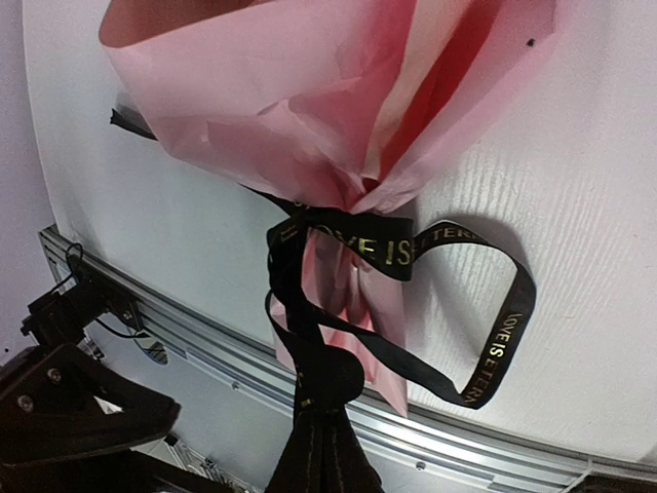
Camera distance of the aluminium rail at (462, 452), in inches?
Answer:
11.8 in
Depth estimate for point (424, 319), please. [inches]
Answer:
10.2 in
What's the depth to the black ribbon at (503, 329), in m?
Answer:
0.224 m
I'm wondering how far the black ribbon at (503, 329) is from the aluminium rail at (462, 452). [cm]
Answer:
16.8 cm
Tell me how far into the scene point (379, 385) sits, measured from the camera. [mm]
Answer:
237 mm
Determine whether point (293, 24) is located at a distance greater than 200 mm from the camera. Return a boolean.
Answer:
false
